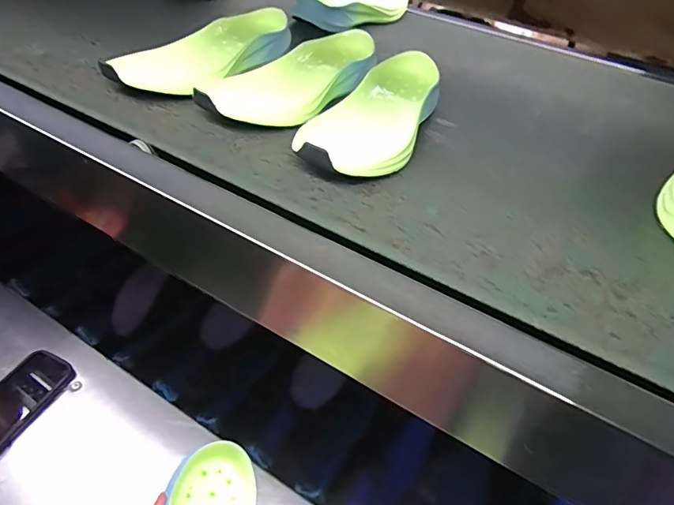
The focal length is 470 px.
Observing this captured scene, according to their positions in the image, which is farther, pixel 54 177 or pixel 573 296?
pixel 54 177

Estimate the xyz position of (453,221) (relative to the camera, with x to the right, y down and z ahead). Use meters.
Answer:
(0.106, -0.029, 0.443)

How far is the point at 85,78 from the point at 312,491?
0.627 metres

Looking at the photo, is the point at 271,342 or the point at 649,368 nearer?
the point at 649,368

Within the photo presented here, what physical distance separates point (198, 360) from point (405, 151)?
52.0 centimetres

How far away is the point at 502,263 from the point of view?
40.4 centimetres

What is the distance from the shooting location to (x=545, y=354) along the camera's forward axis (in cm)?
32.4

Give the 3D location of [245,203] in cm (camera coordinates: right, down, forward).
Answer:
(-7.9, -4.3, 39.7)

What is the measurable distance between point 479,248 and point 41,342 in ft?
2.338

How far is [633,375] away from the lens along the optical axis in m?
0.339

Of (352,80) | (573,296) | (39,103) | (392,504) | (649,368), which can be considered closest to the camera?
(649,368)

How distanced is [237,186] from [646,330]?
349mm

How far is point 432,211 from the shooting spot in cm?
45.1

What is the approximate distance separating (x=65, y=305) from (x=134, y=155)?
1.977 feet

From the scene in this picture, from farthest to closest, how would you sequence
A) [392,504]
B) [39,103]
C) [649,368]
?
[392,504]
[39,103]
[649,368]

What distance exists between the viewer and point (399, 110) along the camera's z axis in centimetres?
54.6

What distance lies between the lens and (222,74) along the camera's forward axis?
0.559 m

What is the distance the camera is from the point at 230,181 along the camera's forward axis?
0.433 m

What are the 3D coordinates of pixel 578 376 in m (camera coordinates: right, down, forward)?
(0.155, 0.081, 0.317)

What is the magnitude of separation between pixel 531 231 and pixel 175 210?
58.8 cm

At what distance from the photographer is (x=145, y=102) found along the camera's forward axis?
0.515 meters

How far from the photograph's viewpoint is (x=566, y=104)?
0.692 meters

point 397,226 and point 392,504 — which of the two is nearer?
point 397,226
